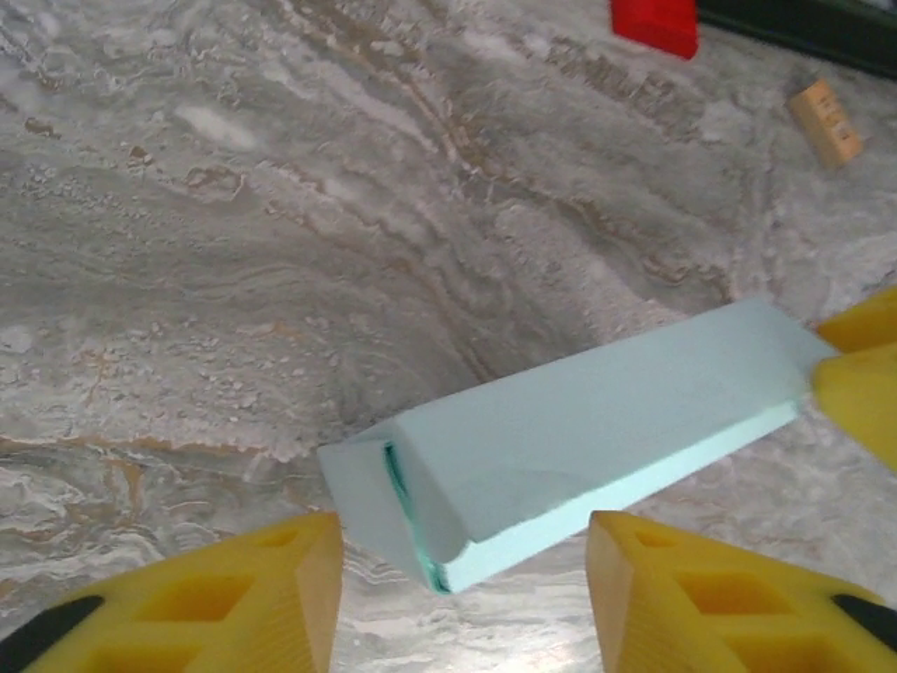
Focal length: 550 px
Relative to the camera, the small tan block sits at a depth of 39.6 cm.
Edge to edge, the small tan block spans 3.3 cm.
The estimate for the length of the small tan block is 6.0 cm.
